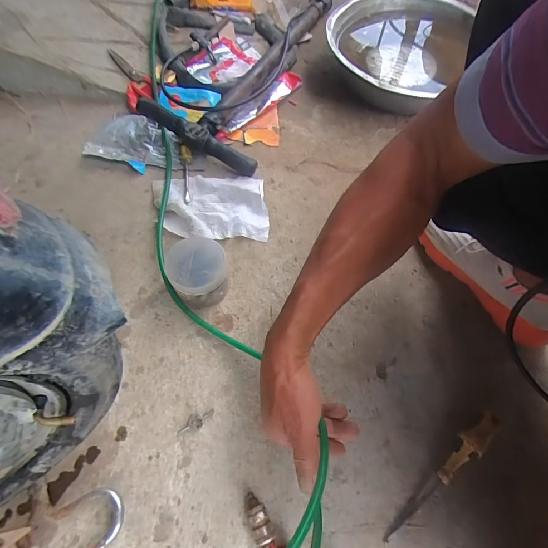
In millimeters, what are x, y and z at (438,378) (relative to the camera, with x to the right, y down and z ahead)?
(236, 150, 497)

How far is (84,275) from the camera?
0.189m

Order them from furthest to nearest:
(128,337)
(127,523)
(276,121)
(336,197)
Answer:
(276,121) → (336,197) → (128,337) → (127,523)

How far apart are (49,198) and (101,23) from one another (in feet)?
1.665

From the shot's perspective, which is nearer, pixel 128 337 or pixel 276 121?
pixel 128 337

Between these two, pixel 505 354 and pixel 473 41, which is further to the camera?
pixel 505 354

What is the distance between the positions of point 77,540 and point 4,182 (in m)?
0.579

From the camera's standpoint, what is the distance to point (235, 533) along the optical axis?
0.385 m

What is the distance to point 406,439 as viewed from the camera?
44.5 cm

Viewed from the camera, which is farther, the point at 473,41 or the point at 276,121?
the point at 276,121

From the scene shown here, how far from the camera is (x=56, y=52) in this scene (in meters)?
0.716

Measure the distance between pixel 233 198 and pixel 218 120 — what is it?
6.71 inches

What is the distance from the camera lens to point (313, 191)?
2.044ft

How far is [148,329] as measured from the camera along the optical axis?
49.5 centimetres

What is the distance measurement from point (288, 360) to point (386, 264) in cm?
14.3

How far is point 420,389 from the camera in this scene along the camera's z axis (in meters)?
0.484

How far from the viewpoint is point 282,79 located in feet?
2.629

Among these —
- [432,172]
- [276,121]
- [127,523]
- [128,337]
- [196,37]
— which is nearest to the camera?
[432,172]

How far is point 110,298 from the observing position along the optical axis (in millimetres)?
200

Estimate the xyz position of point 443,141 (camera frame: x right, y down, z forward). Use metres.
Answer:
(0.151, -0.117, 0.307)

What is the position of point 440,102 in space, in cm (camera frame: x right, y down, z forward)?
(14.8, -15.2, 30.7)

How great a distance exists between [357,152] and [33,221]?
24.82 inches

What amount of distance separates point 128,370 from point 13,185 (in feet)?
1.390
